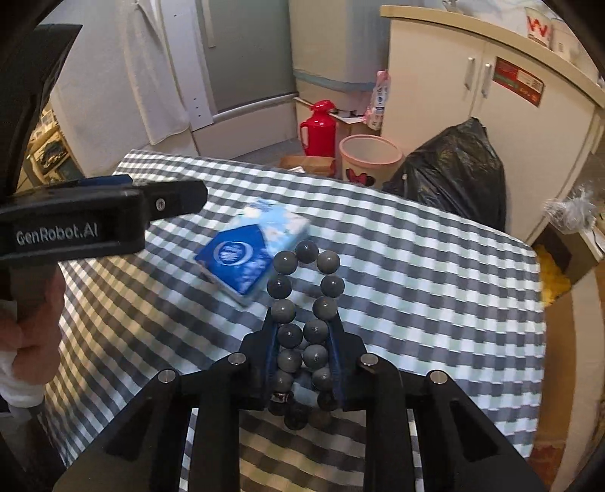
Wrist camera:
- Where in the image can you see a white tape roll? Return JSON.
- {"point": null}
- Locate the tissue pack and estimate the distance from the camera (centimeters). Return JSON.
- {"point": [246, 257], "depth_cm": 14}
